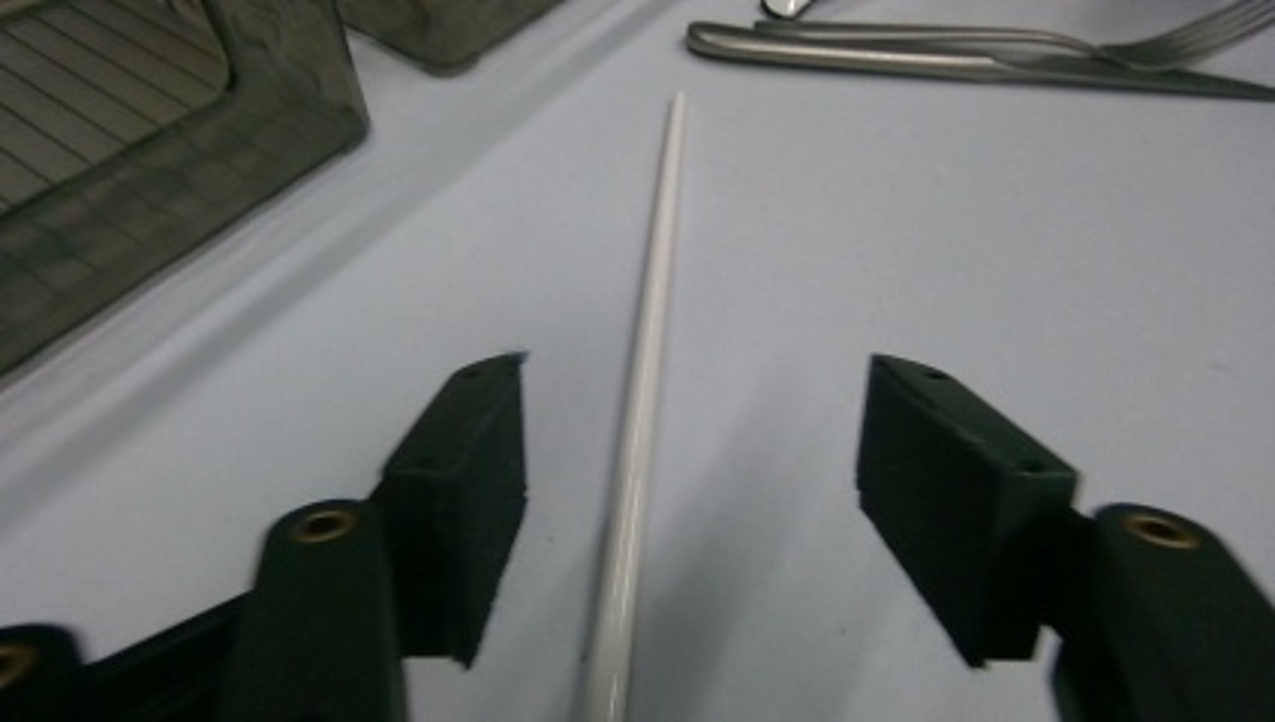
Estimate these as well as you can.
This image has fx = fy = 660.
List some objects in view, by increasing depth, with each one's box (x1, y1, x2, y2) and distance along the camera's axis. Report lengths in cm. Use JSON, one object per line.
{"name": "white chopstick", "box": [586, 93, 686, 722], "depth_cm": 12.7}
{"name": "gray plastic tray", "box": [0, 0, 367, 373], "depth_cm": 18.3}

